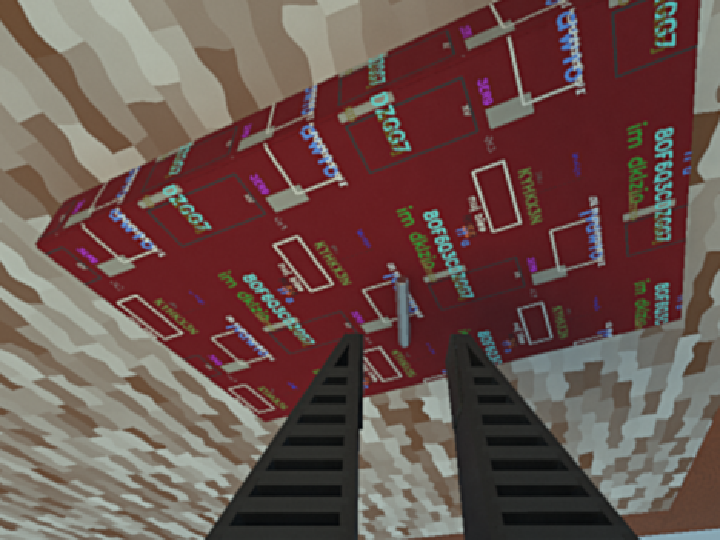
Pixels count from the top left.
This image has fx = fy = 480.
How far is it from the book at (426, 185) over to the surface at (603, 297)? Tell me briefly.
Answer: About 0.108 m.
How far does the surface at (56, 208) sit from the surface at (3, 423)? Tell me briefly.
Answer: About 0.237 m, straight-line.
In this picture, how far from the camera is the book at (426, 185)? Answer in a sentence.
Answer: It's 0.176 m away.
